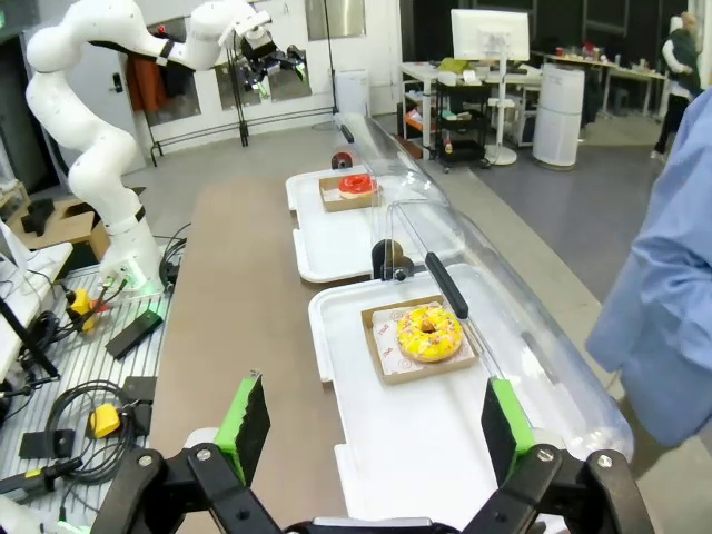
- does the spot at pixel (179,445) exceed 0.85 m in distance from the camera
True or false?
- False
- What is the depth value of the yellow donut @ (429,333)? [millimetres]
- Around 564 mm
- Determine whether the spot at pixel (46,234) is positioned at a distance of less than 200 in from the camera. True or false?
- True
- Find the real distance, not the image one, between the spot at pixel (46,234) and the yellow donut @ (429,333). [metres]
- Around 2.872 m
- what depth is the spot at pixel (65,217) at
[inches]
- Around 94.7 in
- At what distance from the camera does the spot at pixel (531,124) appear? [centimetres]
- Around 338.2 cm
